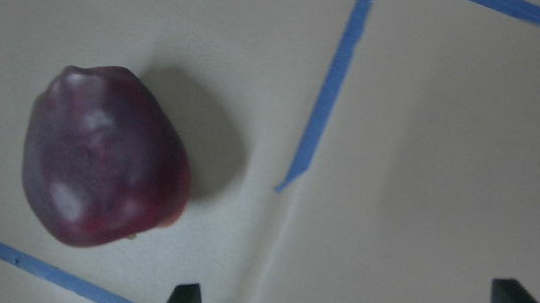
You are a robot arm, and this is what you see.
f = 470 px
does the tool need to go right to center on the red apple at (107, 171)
no
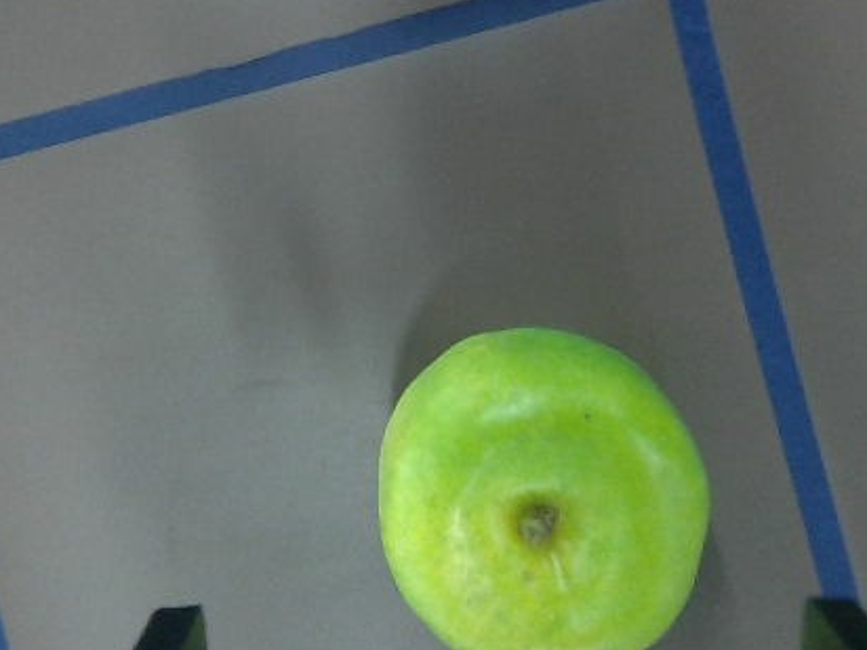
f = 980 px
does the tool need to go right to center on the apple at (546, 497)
yes
